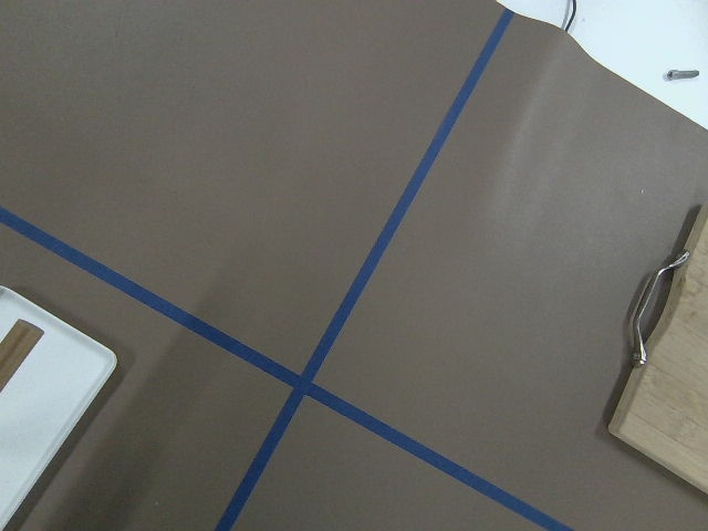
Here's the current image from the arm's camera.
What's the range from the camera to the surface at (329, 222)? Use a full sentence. The surface at (329, 222) sits 42.1 centimeters from the camera.
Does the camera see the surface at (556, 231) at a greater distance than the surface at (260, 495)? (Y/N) Y.
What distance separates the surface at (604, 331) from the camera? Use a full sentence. The surface at (604, 331) sits 44.1 centimeters from the camera.
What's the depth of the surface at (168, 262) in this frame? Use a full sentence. In this image, the depth of the surface at (168, 262) is roughly 39.5 centimeters.
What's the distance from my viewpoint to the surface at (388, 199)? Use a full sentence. The estimated depth of the surface at (388, 199) from the camera is 43.3 centimeters.
